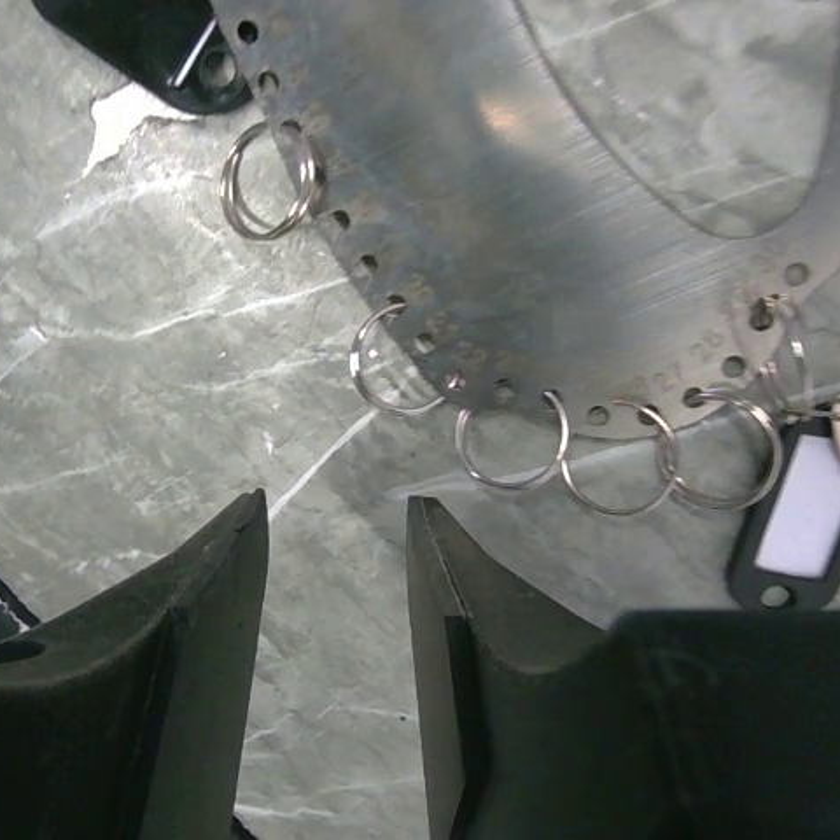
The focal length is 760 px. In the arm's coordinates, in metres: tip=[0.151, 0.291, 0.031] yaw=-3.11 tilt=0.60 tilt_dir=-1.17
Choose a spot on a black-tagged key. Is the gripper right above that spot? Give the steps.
Black-tagged key: pixel (804, 524)
Where the gripper would land: (365, 470)
Error right in the image: about 0.090 m
Error up in the image: about -0.003 m
Image right, in the arm's axes = (cos(yaw), sin(yaw)) = (cos(-3.11), sin(-3.11)) = (-1.000, -0.032)
Image up, in the arm's axes = (-sin(yaw), cos(yaw)) = (0.032, -1.000)
Move = error right * image right + error up * image up = 0.090 * (-1.000, -0.032) + (-0.003) * (0.032, -1.000) = (-0.090, 0.000) m
Target = tip + move = (0.151, 0.291) + (-0.090, 0.000) = (0.061, 0.291) m
Length of the move = sqrt((-0.090)^2 + 0.000^2) = 0.090 m
Lined up (within 0.02 m)? 0.090 >= 0.02, so no
